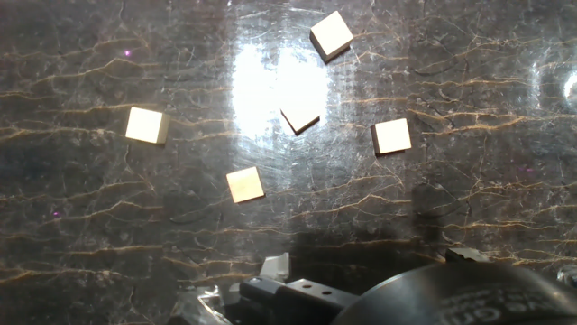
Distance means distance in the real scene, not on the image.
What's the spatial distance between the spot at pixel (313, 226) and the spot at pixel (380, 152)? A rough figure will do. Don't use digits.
one hundred three millimetres
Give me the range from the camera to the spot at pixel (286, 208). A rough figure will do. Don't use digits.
four hundred twenty-six millimetres
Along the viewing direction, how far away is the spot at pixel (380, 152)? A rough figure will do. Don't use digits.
three hundred ninety-seven millimetres
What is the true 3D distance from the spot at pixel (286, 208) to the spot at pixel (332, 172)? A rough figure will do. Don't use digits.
sixty millimetres
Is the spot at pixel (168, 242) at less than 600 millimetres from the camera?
yes
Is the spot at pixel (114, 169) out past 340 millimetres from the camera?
yes
